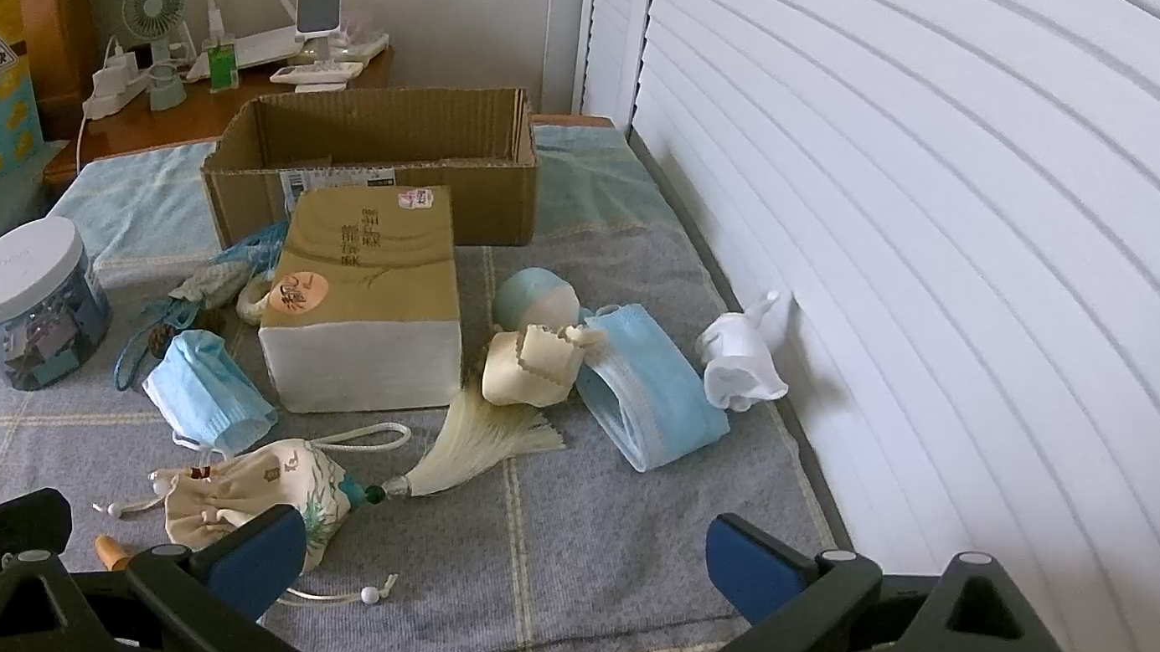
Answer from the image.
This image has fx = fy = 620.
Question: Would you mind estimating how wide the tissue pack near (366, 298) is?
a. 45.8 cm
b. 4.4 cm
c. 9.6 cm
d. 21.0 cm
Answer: c

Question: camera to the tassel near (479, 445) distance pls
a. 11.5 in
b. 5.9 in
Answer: a

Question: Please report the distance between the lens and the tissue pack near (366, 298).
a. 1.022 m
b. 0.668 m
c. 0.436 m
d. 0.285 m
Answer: d

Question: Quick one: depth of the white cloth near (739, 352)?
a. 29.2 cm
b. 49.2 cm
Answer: a

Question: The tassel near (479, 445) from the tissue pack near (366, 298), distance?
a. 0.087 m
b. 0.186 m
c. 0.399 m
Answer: a

